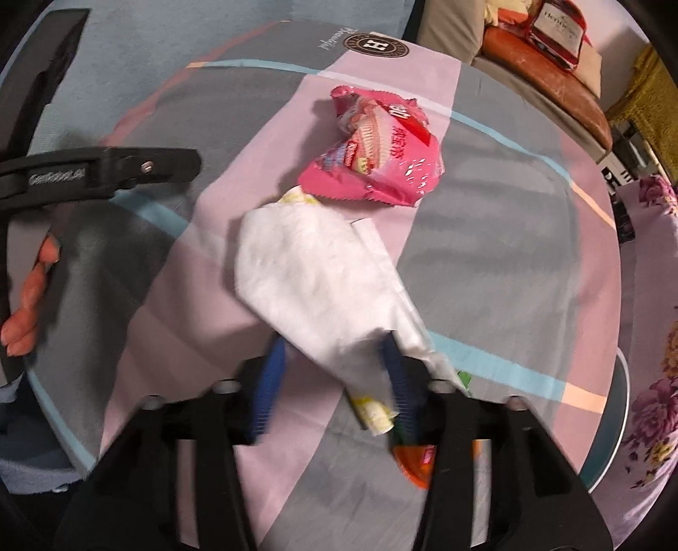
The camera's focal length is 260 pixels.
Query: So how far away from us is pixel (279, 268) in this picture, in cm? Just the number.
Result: 11.9
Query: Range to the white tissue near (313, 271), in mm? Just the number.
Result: 117
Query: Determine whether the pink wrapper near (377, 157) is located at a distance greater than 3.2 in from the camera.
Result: yes
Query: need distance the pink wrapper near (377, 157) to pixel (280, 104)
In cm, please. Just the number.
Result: 12.5
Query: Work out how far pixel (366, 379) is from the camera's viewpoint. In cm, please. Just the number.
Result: 11.2
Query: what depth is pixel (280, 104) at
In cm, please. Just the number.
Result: 18.7
